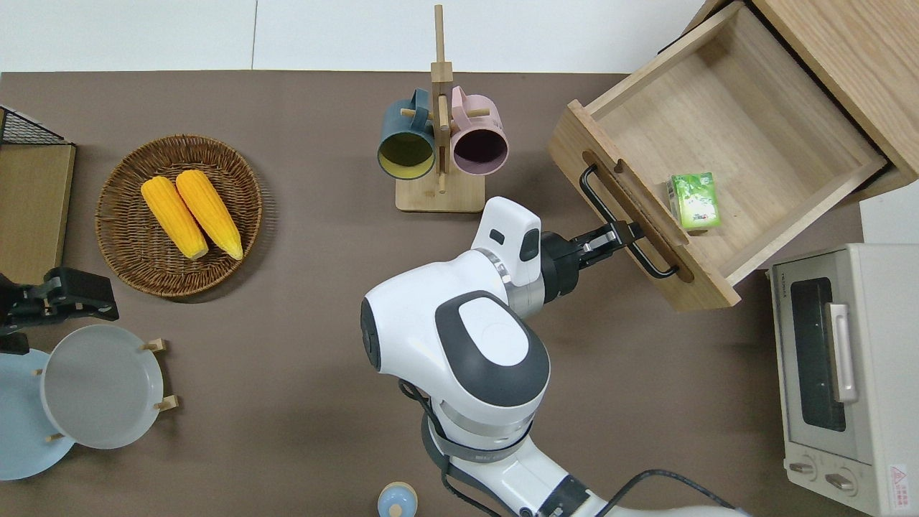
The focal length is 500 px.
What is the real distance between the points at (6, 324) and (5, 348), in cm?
8.5
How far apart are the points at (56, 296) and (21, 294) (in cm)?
2.6
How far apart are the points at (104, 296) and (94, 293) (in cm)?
1.1
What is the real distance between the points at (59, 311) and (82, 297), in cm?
3.7
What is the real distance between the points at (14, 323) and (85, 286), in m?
0.057
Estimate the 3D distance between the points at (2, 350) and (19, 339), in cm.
2.6
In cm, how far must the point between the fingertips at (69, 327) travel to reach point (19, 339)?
4.4
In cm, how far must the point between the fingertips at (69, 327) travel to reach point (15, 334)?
4.5
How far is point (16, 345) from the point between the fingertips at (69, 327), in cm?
4.5
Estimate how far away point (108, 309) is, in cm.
49.8
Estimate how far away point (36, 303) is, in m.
0.428
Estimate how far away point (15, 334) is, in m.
0.502
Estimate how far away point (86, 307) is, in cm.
47.3
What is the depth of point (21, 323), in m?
0.430
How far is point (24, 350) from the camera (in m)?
0.505
